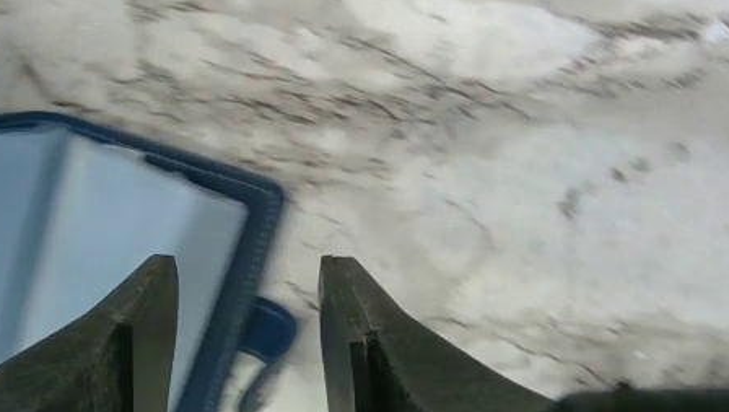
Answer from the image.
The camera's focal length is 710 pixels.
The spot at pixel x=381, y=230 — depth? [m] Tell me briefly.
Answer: Roughly 0.234 m.
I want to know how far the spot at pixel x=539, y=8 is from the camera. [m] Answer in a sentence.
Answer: The camera is 0.218 m from the spot at pixel x=539, y=8.
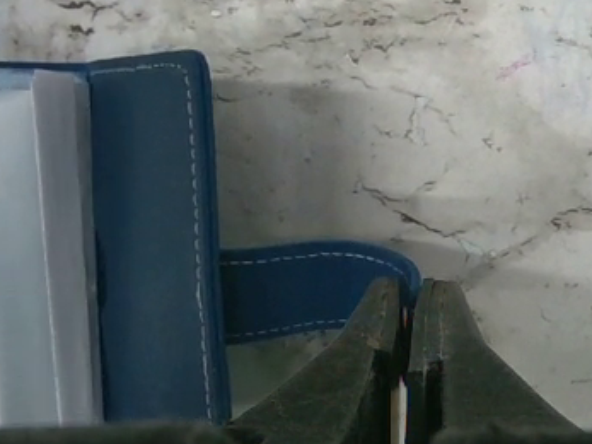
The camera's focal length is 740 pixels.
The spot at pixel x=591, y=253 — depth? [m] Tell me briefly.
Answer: Roughly 0.168 m.
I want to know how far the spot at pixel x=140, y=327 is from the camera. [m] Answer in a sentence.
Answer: The camera is 0.179 m from the spot at pixel x=140, y=327.
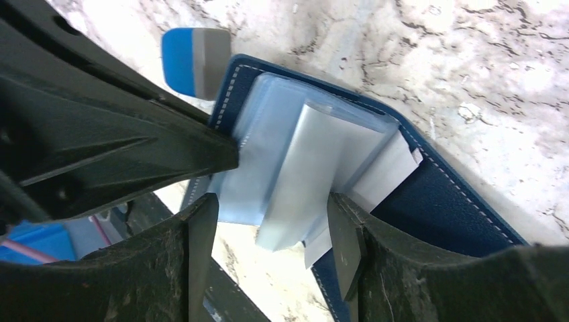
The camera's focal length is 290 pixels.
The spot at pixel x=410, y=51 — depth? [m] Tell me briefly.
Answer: Roughly 0.125 m.
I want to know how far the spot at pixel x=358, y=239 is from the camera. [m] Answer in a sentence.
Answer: The camera is 0.093 m from the spot at pixel x=358, y=239.
